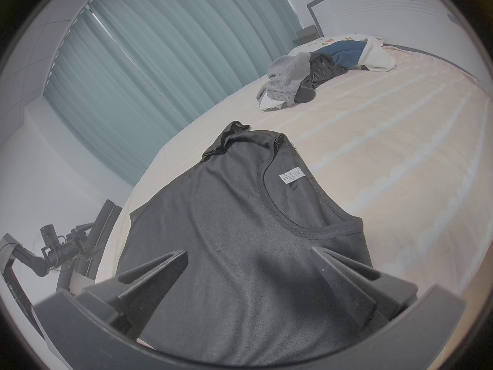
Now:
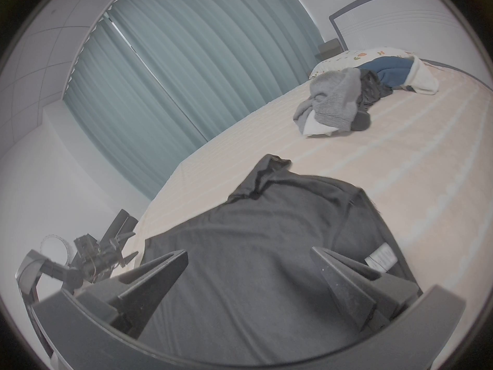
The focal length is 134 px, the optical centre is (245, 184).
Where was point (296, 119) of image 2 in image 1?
[258, 98]
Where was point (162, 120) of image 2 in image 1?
[142, 106]
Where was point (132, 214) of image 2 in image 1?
[117, 203]
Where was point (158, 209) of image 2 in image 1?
[143, 187]
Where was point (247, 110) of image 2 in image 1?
[225, 94]
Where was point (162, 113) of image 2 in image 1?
[142, 100]
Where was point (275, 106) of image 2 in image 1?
[249, 89]
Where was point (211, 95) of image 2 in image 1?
[190, 80]
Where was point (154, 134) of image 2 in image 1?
[135, 121]
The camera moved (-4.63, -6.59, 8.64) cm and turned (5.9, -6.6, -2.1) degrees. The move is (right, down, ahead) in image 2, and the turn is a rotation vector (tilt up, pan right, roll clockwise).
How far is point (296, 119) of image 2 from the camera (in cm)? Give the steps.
In image 1: (258, 98)
Lens distortion: too large to triangulate
Depth by eye ≈ 38.8 cm
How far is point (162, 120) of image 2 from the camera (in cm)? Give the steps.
In image 1: (142, 106)
Lens distortion: too large to triangulate
Depth by eye ≈ 133.9 cm
